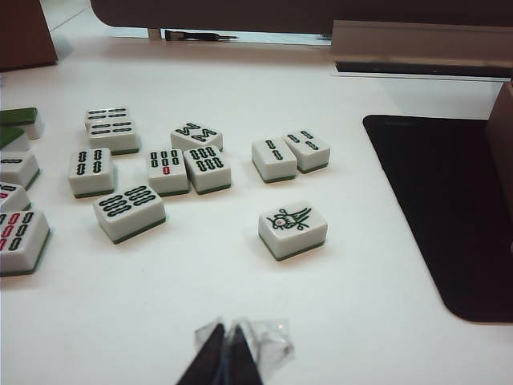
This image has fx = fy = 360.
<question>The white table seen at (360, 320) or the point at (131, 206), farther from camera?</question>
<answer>the point at (131, 206)</answer>
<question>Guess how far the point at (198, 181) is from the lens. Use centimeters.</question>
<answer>approximately 31.5 centimeters</answer>
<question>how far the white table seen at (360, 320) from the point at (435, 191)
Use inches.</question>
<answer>approximately 6.6 inches</answer>
